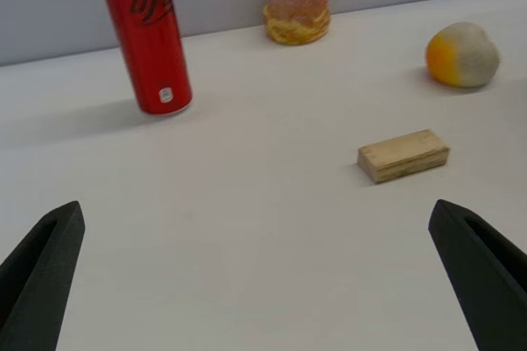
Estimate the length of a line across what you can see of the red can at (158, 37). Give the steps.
Physical span ≈ 5.3 cm
Opposite edges: (121, 47), (179, 32)
Span in pixels = √((179 − 121)² + (47 − 32)²) = 60 px
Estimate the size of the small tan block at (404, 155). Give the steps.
Physical span ≈ 6.5 cm
Opposite edges: (360, 167), (445, 144)
Span in pixels = √((445 − 360)² + (167 − 144)²) = 88 px
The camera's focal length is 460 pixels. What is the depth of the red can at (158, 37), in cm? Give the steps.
Depth = focal length × physical span ÷ span in pixels = 460 × 5.3 ÷ 60 = 40.6 cm
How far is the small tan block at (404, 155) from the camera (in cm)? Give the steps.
Depth = focal length × physical span ÷ span in pixels = 460 × 6.5 ÷ 88 = 34.0 cm
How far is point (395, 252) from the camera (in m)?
0.30
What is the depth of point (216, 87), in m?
0.49
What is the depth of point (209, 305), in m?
0.29
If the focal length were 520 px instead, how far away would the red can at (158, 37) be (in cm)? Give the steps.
Depth = focal length × physical span ÷ span in pixels = 520 × 5.3 ÷ 60 = 45.9 cm
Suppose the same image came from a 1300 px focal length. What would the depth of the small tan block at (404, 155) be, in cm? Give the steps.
Depth = focal length × physical span ÷ span in pixels = 1300 × 6.5 ÷ 88 = 96.0 cm
